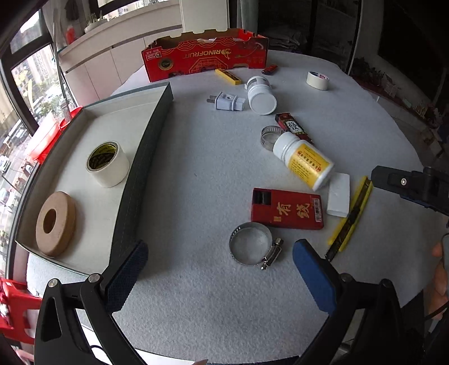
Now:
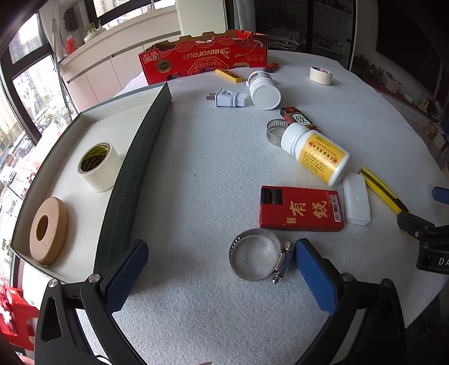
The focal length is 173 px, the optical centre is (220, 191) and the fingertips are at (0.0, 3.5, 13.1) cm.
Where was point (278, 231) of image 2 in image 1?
[266, 227]
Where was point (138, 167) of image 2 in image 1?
[144, 167]
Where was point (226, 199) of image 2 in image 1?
[223, 198]
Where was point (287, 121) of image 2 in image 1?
[281, 128]
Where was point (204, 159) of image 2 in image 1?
[203, 161]
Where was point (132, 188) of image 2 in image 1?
[139, 186]
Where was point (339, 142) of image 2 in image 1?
[326, 151]
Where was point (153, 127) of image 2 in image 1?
[156, 127]
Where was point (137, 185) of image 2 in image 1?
[143, 183]
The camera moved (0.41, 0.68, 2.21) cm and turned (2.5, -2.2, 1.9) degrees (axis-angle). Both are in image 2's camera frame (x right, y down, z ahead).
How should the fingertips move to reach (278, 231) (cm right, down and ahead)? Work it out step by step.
Same point in image 1: (266, 227)
Lens distortion: small
Without the rotation = (266, 227) rotated by (-2.5, 2.2, -1.9) degrees = (275, 234)
Disparity in x = 275 - 278 = -3 px, too small to triangulate
Depth: about 11.9 cm
Right of the camera: about 4.2 cm
Down from the camera: about 3.0 cm
From the fingertips = (right, down, depth) - fingertips = (4.2, 3.0, 11.9) - (0.0, 3.5, 13.1) = (4.2, -0.5, -1.2) cm
Between the fingers? maybe
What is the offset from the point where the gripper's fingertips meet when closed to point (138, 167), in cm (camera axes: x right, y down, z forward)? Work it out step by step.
Same point in image 1: (144, 167)
Lens distortion: small
Without the rotation = (144, 167) rotated by (-2.5, 2.2, -1.9) degrees = (152, 177)
Disparity in x = 152 - 138 = 14 px
Pixels from centre = 152 - 220 = -68 px
Depth = (focal length * move right - pixels from centre * move ahead) / disparity = (173 * 0.41 - (-68) * 2.21) / 14 = (70.93 - (-150.28)) / 14 = 221.21 / 14 = 15.8 cm
Right of the camera: about -8.2 cm
Down from the camera: about -2.4 cm
From the fingertips = (right, down, depth) - fingertips = (-8.2, -2.4, 15.8) - (0.0, 3.5, 13.1) = (-8.2, -5.9, 2.7) cm
Between the fingers? no
